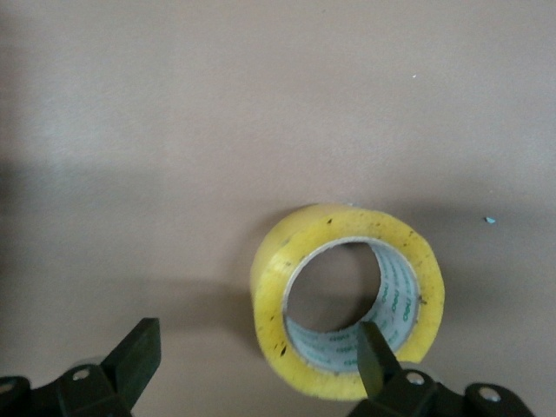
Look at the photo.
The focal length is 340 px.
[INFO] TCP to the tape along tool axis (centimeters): 1.2
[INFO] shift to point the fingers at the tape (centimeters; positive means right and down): (+2.9, +1.9)
